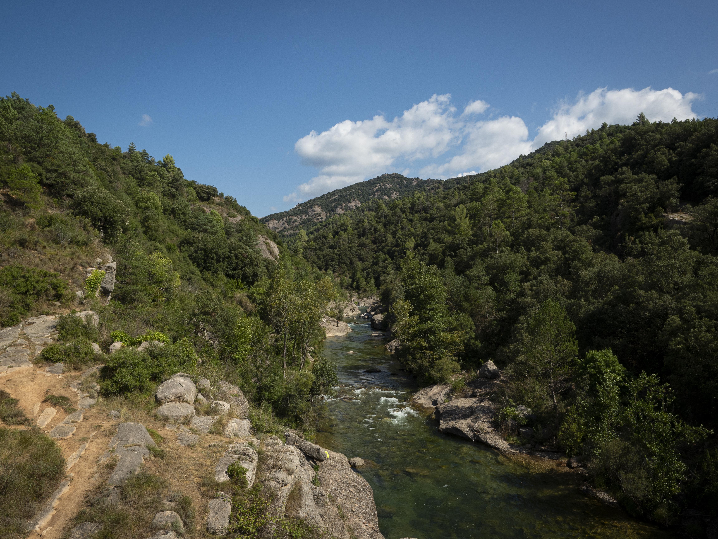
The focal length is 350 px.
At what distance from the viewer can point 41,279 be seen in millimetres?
20547

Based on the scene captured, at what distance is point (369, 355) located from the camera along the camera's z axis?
53.5 m

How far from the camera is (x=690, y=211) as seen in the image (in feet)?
155

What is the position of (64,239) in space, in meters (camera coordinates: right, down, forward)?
(-21.64, -2.19, 25.41)

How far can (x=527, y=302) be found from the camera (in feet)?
129

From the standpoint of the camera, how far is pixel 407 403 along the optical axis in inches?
1363

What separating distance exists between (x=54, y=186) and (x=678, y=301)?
173 ft

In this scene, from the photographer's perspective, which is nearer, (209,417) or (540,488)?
(209,417)

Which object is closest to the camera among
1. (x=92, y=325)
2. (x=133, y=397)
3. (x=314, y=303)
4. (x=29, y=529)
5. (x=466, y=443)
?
(x=29, y=529)

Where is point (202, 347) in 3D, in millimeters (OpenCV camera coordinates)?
(-11805, 5870, 26109)

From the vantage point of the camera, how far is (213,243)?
180 feet

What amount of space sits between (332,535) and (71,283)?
22.2 metres

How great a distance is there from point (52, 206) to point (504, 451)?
41888 millimetres

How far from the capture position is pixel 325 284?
79.8 metres

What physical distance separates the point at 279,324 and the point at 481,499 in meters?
22.4

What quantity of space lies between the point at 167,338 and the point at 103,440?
359 inches

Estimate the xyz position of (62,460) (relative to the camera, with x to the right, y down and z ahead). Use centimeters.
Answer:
(-936, 601, 1092)

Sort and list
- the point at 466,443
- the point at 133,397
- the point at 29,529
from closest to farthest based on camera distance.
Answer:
the point at 29,529 → the point at 133,397 → the point at 466,443

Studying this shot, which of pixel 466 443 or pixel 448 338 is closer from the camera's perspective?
pixel 466 443

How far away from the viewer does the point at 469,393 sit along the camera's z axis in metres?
33.7

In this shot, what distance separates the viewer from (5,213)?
79.6ft

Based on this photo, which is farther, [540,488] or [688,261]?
[688,261]

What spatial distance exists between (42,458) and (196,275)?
41400mm
